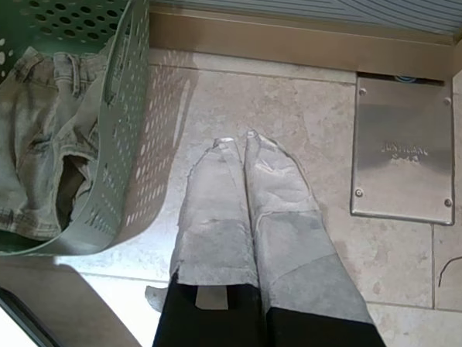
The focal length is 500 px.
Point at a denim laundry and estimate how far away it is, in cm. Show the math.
Location: (32, 175)
Opposite edges: (13, 232), (72, 55)
Size in pixels = √((72 - 13)² + (232 - 55)²) = 187 px
Actual size ≈ 26.5 cm
Depth = focal length · actual size / size in pixels = 500 · 26.5 / 187 = 70.9 cm
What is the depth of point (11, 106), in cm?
73.9
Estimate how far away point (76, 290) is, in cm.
72.3
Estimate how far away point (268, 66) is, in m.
0.81
